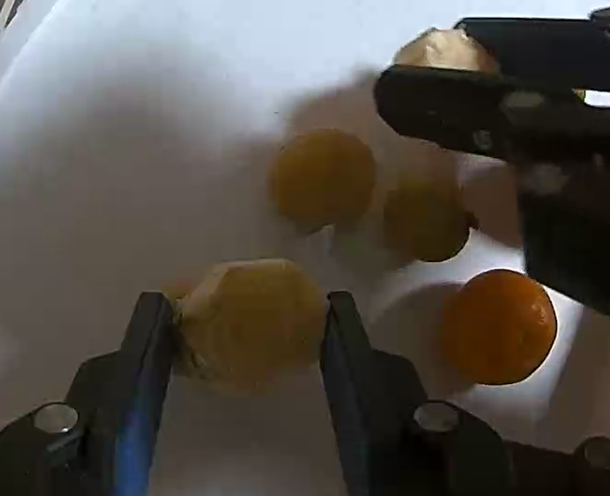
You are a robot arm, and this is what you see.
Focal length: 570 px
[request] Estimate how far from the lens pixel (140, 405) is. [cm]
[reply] 8.8 cm
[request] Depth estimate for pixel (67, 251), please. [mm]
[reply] 146 mm
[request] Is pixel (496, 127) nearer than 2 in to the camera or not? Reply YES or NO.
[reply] NO
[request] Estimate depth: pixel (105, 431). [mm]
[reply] 78 mm
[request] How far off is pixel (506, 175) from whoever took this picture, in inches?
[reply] 7.0 in
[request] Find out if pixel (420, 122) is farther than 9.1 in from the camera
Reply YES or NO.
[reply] NO
